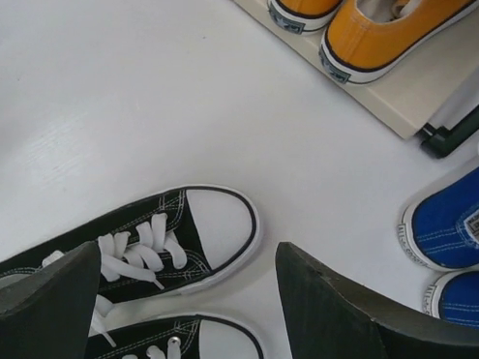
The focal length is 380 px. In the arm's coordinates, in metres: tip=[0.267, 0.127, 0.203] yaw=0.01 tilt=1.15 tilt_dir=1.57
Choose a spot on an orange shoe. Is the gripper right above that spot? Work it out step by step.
Orange shoe: at (408, 3)
Spot straight below the gripper: (185, 280)
Gap right in the image ≈ 0.181 m
Gap up in the image ≈ 0.219 m
Image right, in the arm's axes = (cos(yaw), sin(yaw)) = (cos(0.01), sin(0.01)) = (1.000, 0.010)
Image up, in the arm's axes = (-sin(yaw), cos(yaw)) = (-0.010, 1.000)
Move = gap right × image right + gap up × image up = 0.181 × (1.000, 0.010) + 0.219 × (-0.010, 1.000) = (0.179, 0.221) m
Target = tip + move = (0.267, 0.127) + (0.179, 0.221) = (0.446, 0.348) m
Distance to move = √(0.179² + 0.221²) = 0.284 m
Lined up (within 0.02 m)? 0.284 ≥ 0.02, so no
